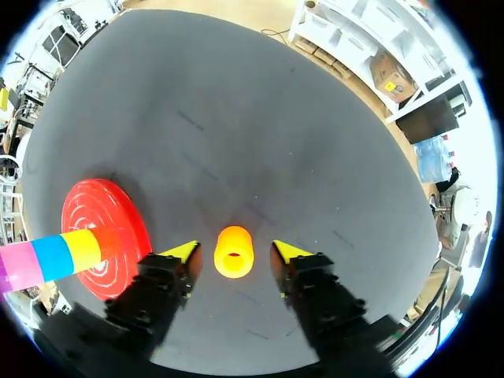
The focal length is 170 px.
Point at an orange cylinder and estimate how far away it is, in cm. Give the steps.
Pixel: (233, 256)
Opposite edges: (214, 252), (253, 252)
Size in the image = 253 - 214 = 39 px
True size: about 2.9 cm
Distance from the camera = focal length * true size / size in the image = 170 * 2.9 / 39 = 12.6 cm
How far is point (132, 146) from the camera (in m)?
0.162
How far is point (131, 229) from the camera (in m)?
0.139
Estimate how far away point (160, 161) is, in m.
0.161
